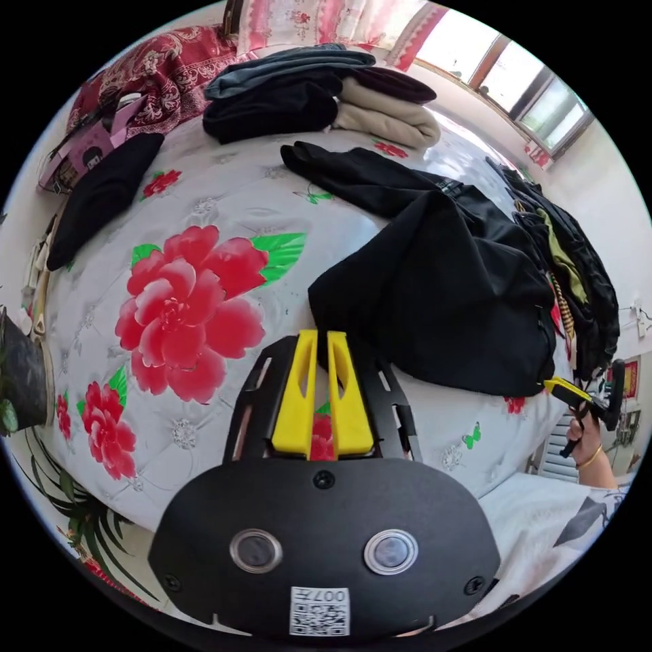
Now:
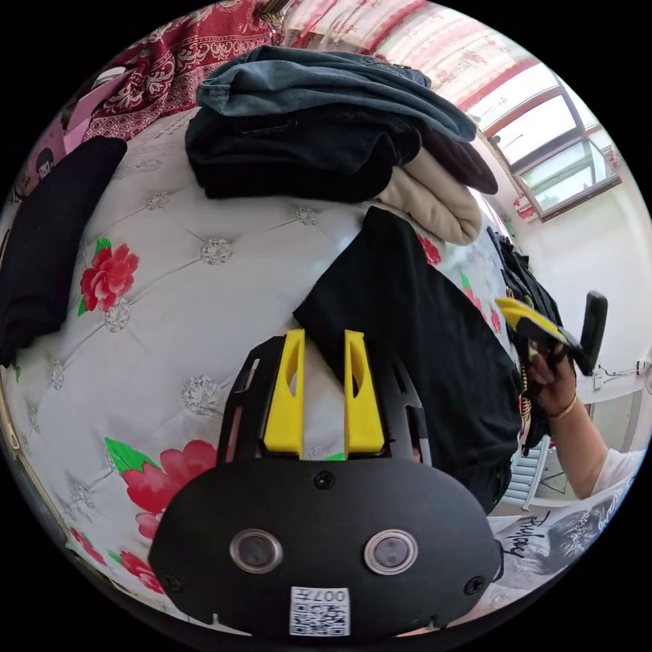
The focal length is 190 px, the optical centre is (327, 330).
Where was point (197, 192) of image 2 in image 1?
[213, 144]
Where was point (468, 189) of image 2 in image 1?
[412, 102]
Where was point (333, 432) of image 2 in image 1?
[288, 218]
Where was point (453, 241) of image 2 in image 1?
[420, 144]
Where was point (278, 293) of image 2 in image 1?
[259, 165]
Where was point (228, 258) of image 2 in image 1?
[231, 160]
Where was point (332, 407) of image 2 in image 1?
[288, 205]
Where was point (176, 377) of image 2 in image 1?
[193, 202]
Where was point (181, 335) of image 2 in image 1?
[201, 188]
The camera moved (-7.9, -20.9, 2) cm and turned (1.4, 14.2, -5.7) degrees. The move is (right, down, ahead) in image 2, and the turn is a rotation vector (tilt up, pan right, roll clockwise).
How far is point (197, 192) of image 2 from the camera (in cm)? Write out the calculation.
Same point in image 1: (213, 144)
Lens distortion: too large to triangulate
Depth by eye ≈ 14.3 cm
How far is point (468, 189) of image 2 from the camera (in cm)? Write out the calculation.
Same point in image 1: (412, 102)
Lens distortion: too large to triangulate
Depth by eye ≈ 22.8 cm
